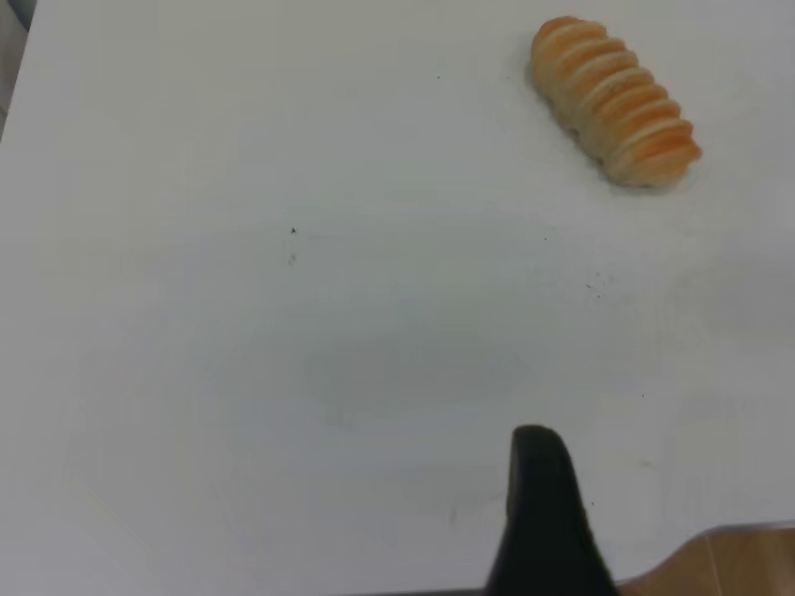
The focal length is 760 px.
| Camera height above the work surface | 429 mm |
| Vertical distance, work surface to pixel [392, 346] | 0 mm |
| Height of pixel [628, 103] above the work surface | 42 mm |
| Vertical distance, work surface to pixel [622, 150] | 33 mm |
